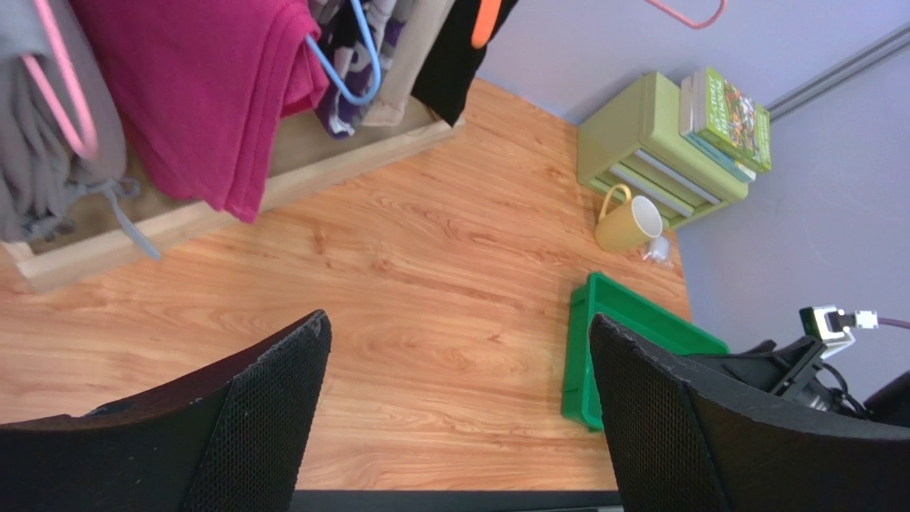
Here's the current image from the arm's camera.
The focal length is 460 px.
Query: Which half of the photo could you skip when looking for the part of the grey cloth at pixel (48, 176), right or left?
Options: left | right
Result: right
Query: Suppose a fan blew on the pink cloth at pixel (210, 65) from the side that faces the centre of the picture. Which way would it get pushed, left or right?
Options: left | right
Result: left
